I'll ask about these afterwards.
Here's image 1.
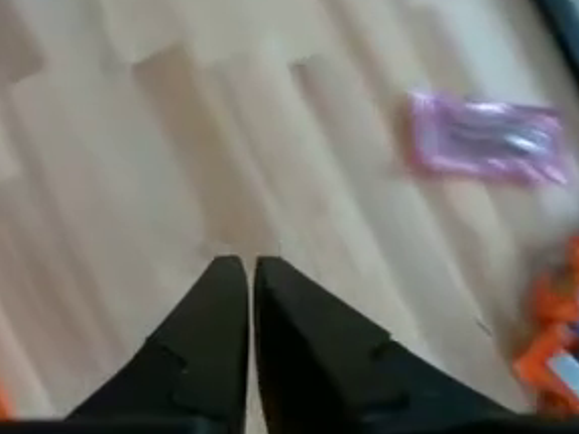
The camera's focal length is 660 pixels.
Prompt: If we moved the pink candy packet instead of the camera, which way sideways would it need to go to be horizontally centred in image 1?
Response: left

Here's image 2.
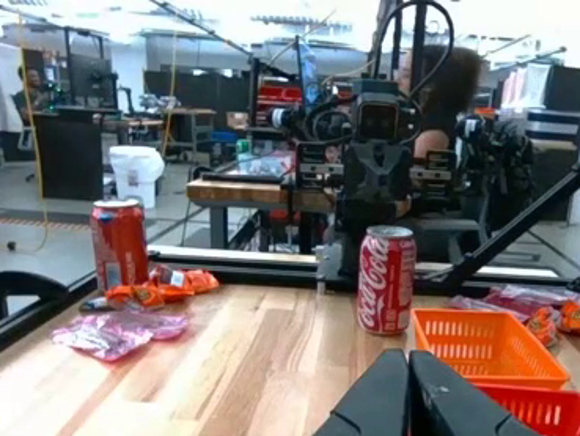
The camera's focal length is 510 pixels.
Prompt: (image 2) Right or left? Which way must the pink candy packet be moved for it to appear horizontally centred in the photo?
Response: right

